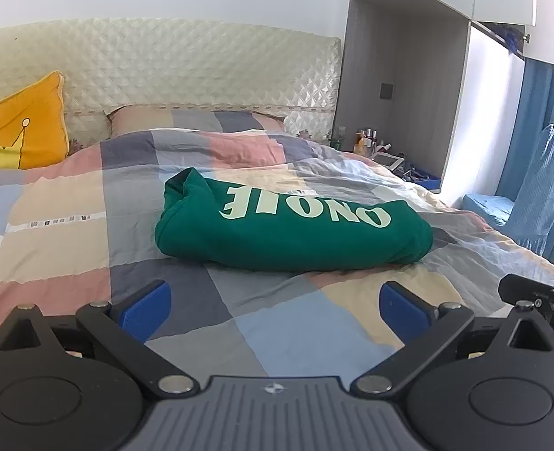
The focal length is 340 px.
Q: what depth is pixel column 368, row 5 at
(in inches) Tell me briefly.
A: Looking through the camera, pixel column 368, row 5 is about 52.4 inches away.
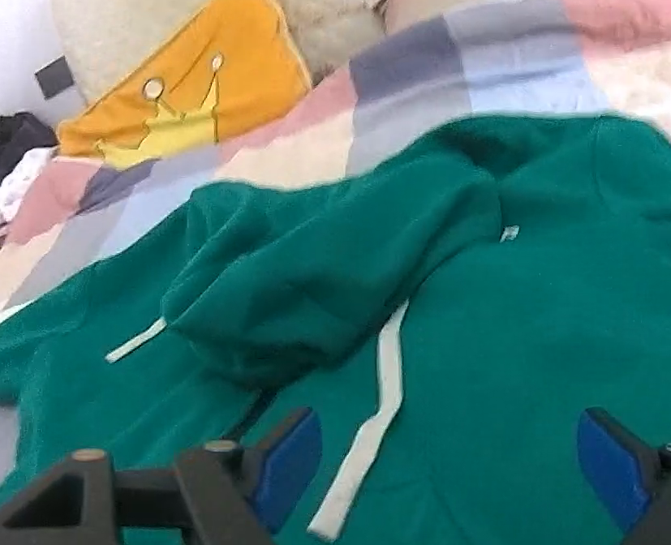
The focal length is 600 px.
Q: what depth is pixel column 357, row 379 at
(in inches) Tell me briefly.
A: Looking through the camera, pixel column 357, row 379 is about 14.3 inches away.
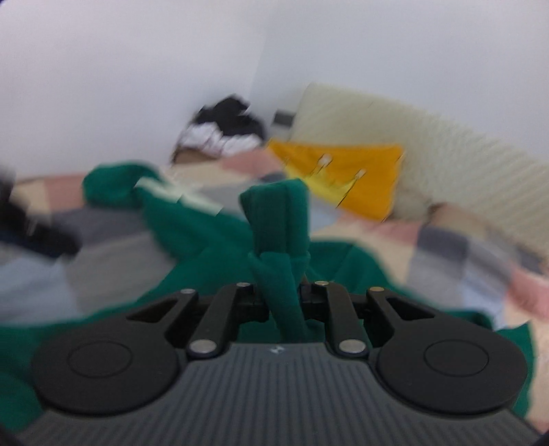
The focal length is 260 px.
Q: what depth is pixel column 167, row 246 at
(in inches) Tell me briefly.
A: Looking through the camera, pixel column 167, row 246 is about 15.0 inches away.
